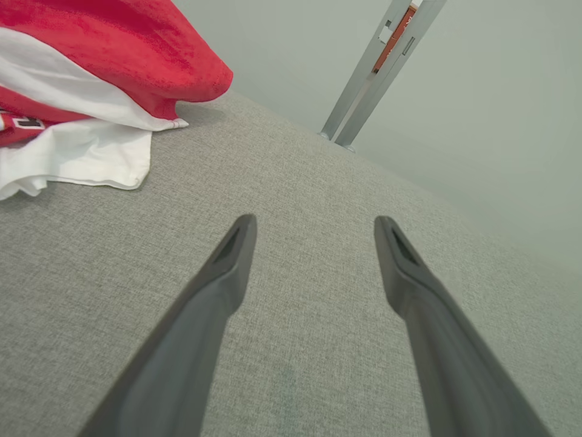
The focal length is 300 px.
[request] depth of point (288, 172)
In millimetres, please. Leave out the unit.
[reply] 300
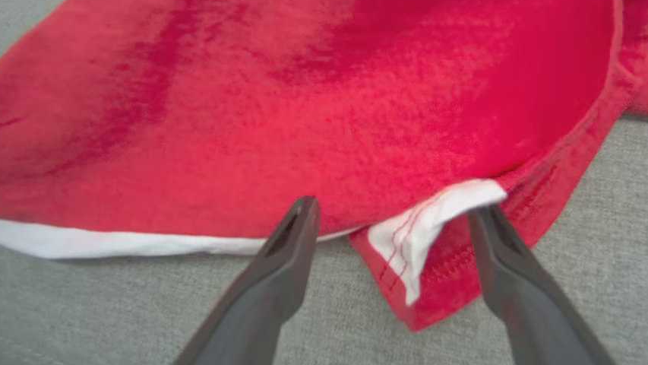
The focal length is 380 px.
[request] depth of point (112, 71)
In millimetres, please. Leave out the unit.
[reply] 134
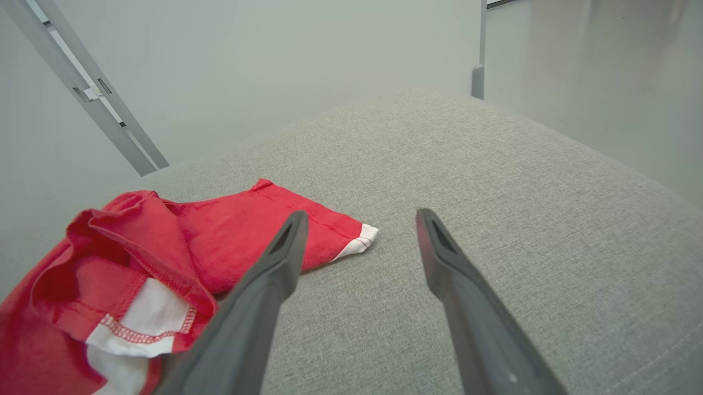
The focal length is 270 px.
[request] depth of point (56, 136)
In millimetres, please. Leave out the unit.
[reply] 601
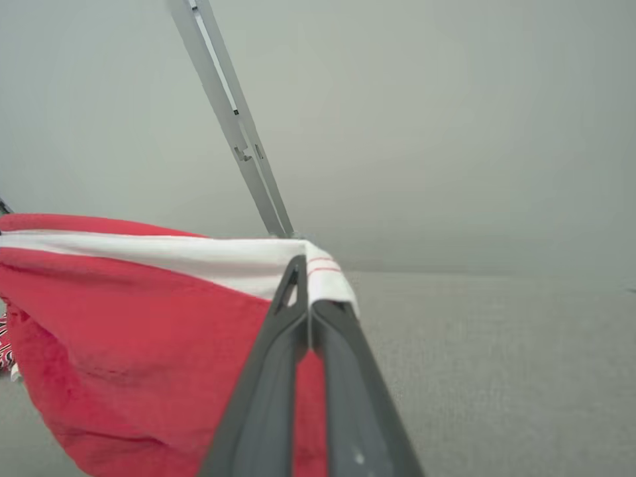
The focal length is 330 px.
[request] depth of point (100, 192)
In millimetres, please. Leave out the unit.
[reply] 939
